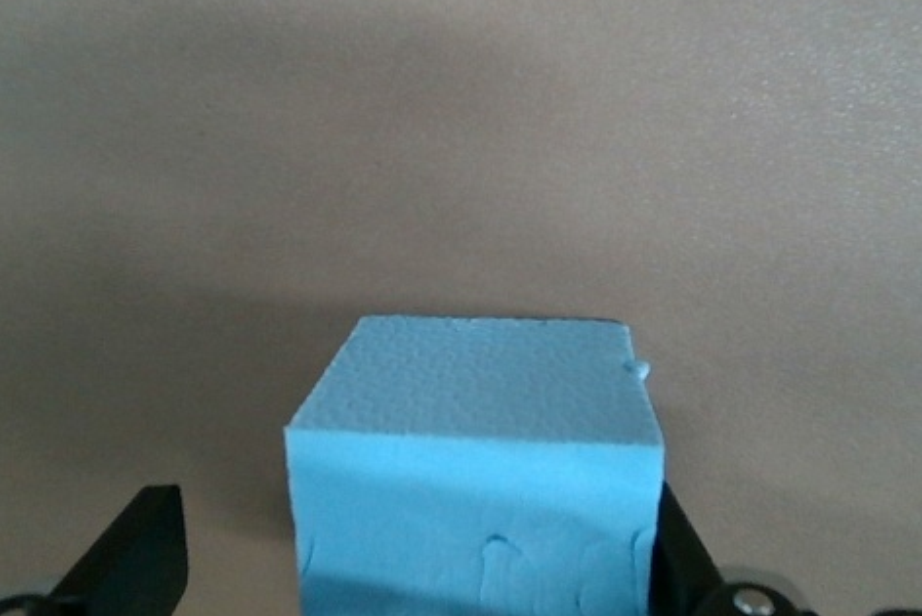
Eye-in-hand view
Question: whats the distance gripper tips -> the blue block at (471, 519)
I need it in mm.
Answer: 51

